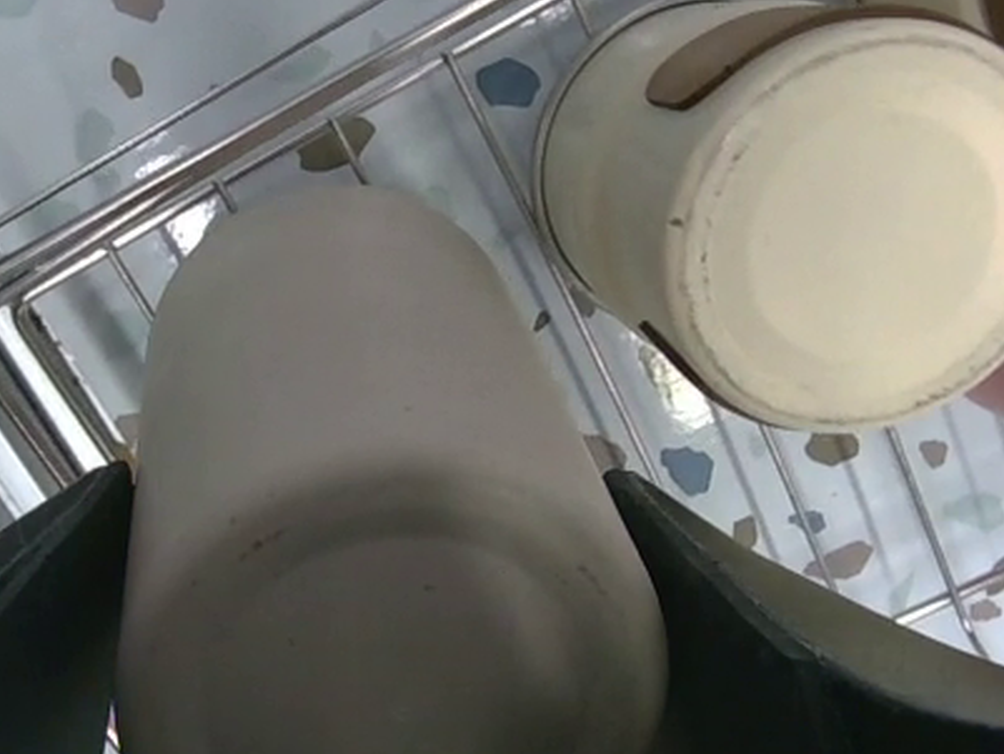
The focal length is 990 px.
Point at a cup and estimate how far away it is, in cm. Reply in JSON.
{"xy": [822, 199], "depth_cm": 14.4}
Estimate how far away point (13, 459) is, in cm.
27.1
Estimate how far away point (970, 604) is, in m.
0.30
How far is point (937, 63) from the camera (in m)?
0.14
